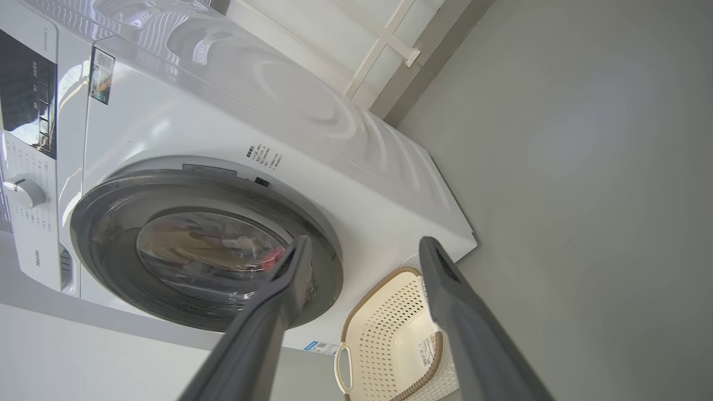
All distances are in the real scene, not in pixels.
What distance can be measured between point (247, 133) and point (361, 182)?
187 mm

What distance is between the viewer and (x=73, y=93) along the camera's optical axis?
1.077ft

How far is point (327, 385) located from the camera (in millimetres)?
876

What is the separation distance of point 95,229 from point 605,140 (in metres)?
0.859

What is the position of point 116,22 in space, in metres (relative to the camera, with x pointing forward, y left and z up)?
(0.356, 0.329, 0.240)

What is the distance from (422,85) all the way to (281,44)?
586 mm

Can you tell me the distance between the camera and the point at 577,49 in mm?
569

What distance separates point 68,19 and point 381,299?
0.693m

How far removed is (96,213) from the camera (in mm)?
400

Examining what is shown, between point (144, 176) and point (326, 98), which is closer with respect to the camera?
point (144, 176)

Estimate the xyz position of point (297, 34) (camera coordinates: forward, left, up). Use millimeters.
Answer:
(1072, 232, 648)

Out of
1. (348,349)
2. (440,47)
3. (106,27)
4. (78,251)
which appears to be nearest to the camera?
(106,27)

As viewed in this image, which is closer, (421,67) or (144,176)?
(144,176)

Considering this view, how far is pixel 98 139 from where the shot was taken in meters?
0.367

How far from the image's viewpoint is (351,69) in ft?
3.829

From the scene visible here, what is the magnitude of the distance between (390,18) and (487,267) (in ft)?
3.325

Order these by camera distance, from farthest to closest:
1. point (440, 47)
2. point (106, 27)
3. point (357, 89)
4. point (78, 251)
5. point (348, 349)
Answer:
1. point (357, 89)
2. point (440, 47)
3. point (348, 349)
4. point (78, 251)
5. point (106, 27)

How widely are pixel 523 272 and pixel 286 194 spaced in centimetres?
44.1

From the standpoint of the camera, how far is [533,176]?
0.544 meters

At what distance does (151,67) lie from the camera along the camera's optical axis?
0.332m

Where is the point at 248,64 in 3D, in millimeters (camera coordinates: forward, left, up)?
(512, 203, 252)

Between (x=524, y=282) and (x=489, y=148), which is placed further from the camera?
(x=489, y=148)

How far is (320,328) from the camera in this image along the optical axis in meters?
0.728
